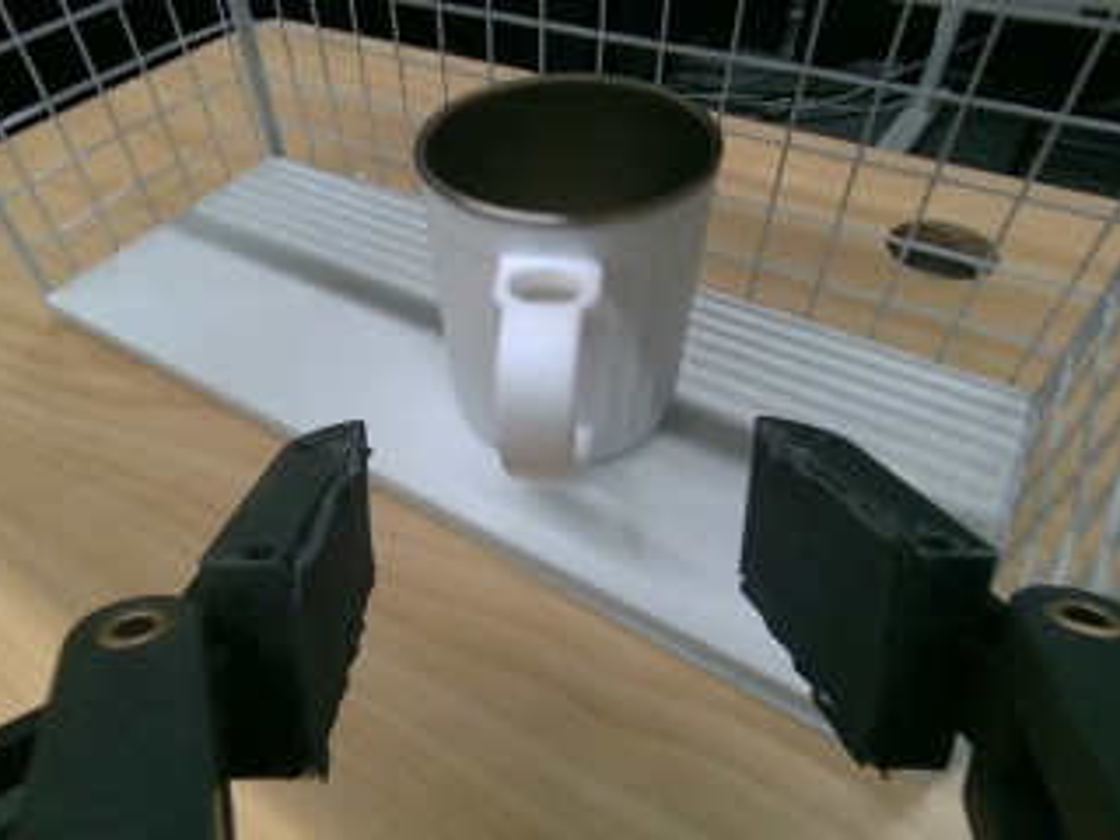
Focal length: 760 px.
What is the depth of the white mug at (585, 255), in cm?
25.3
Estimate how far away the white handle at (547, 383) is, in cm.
19.6
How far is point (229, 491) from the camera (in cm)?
28.6
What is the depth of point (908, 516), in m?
0.07
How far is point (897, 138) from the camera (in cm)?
173.1
